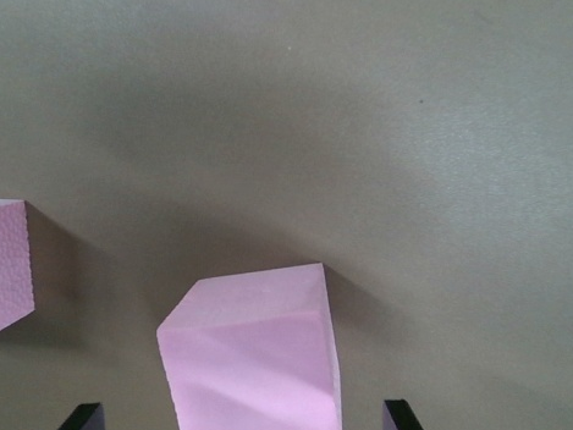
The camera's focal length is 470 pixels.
Q: Say whether the pink block near (254,365) is located less than 38 cm from the camera that shot this. Format: JSON
A: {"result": true}
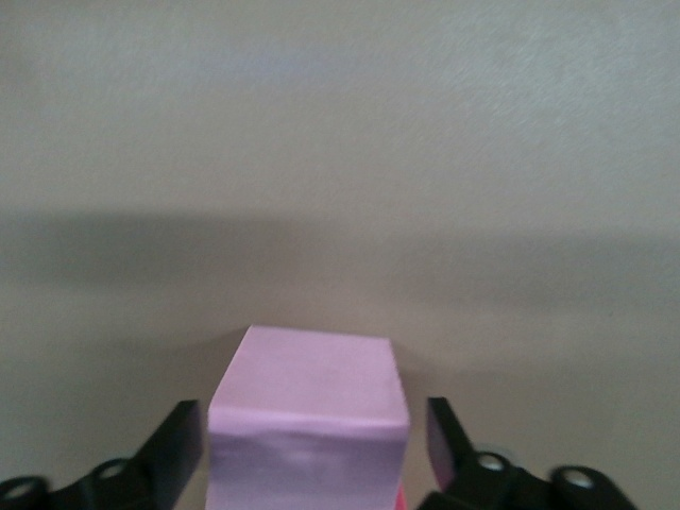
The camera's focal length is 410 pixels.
Q: Say whether point (170,281) is located less than 40 cm from the camera that shot this. Format: JSON
A: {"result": true}
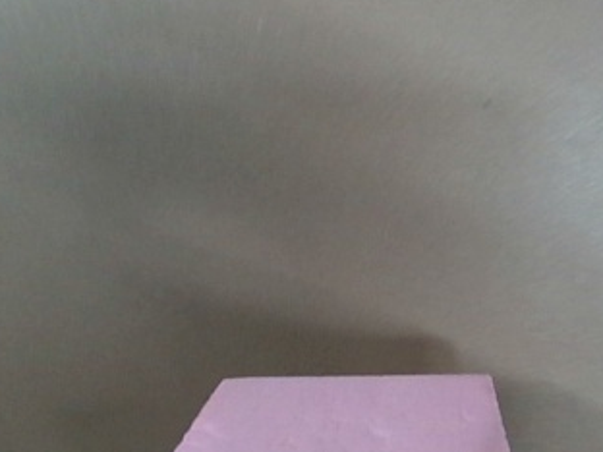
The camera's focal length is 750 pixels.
Q: Say whether point (460,0) is located less than 40 cm from the camera that shot this. Format: JSON
A: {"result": true}
